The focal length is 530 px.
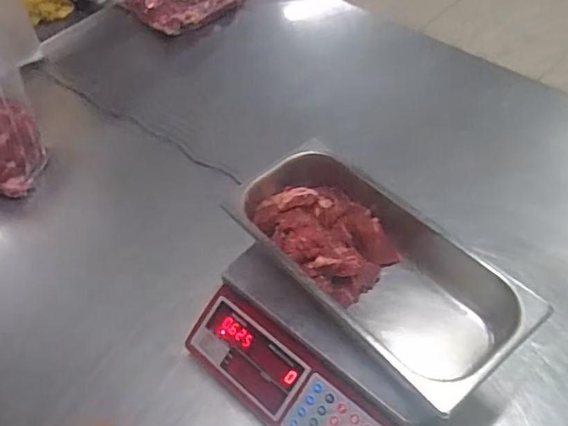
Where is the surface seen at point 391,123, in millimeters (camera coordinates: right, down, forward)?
(206, -171, 1028)

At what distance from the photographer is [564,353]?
2.296 ft

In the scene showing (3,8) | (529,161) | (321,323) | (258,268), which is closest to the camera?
(321,323)

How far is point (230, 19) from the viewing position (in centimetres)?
117.7

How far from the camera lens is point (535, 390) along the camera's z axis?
2.191 feet

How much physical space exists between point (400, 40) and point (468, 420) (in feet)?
2.467

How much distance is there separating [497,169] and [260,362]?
55.8cm

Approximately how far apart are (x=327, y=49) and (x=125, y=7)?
0.484 meters

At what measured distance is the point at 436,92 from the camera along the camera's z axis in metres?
1.039

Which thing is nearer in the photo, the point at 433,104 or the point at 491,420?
the point at 491,420

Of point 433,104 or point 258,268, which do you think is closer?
point 258,268

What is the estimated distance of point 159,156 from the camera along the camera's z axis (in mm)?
988

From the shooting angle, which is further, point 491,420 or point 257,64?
point 257,64

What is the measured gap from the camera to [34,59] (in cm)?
114.1

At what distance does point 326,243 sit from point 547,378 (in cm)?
33.5

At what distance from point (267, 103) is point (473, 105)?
0.401 metres

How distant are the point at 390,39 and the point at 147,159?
54.8 centimetres

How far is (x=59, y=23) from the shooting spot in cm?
122.4

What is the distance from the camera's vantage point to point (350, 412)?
598mm

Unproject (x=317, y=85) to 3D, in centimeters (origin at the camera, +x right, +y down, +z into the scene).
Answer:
(6.7, -25.9, 109.5)

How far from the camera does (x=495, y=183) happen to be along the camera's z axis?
92.2 centimetres

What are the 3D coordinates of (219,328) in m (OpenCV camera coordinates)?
(-0.085, 0.152, 0.690)

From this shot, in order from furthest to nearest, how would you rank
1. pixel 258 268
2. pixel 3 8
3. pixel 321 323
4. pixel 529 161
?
1. pixel 3 8
2. pixel 529 161
3. pixel 258 268
4. pixel 321 323
